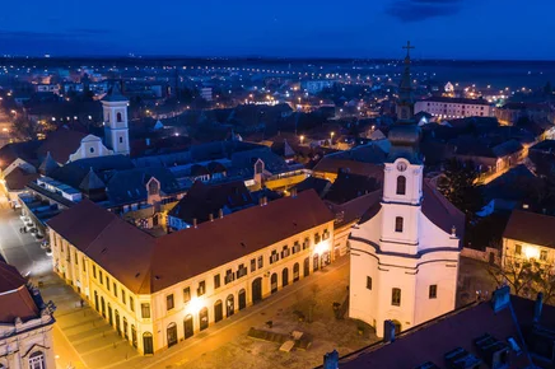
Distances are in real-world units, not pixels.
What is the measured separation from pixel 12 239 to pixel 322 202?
37.7m

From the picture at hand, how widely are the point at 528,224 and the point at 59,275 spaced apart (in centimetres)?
4664

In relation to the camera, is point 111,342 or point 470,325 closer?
point 470,325

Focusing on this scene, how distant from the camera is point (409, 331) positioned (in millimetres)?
27543

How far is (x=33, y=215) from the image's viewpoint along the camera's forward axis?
2653 inches

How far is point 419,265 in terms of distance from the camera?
3965 cm

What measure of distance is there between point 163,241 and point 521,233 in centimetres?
3323

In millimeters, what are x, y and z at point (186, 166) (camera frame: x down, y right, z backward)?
(-2822, -13737, -81206)

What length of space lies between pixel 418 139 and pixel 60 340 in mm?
31373

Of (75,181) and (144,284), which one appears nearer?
(144,284)

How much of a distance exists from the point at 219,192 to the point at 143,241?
52.2 feet

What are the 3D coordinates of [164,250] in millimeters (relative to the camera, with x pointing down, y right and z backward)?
(5057, -8653, -41675)

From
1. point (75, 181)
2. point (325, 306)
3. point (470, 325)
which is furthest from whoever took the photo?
point (75, 181)

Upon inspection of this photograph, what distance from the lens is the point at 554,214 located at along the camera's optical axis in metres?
59.5

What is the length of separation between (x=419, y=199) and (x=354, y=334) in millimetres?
12032

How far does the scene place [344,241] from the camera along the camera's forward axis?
5824cm

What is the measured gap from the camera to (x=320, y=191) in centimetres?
6853

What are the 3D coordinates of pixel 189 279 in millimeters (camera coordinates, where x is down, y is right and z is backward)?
(7306, -6769, -41507)

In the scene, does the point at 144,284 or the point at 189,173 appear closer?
the point at 144,284

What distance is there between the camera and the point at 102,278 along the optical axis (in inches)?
1761

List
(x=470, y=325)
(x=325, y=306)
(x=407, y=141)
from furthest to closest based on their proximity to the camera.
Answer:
(x=325, y=306), (x=407, y=141), (x=470, y=325)

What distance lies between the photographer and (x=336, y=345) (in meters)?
40.1

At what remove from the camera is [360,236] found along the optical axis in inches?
1671
